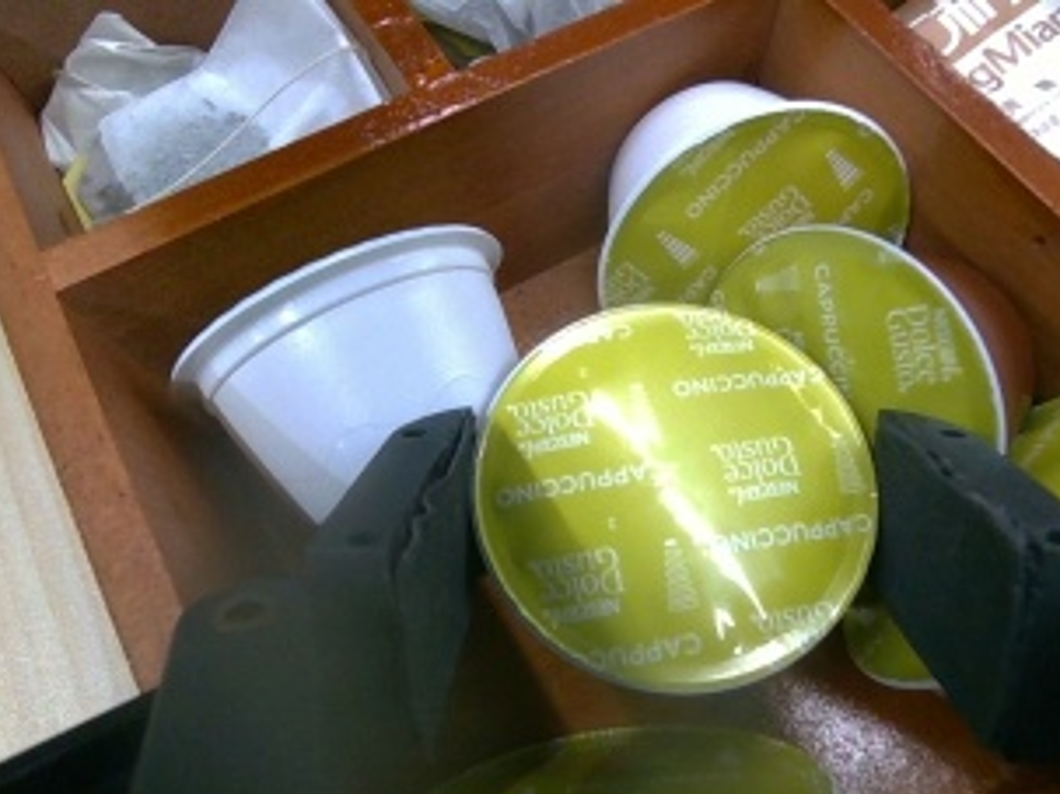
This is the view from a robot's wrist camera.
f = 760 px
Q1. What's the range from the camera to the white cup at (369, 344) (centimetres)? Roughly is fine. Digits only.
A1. 10

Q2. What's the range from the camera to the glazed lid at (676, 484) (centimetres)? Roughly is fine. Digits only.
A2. 8

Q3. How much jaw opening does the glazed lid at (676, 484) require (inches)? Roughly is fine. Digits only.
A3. 2

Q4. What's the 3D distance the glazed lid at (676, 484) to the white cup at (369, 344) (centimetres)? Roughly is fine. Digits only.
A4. 4

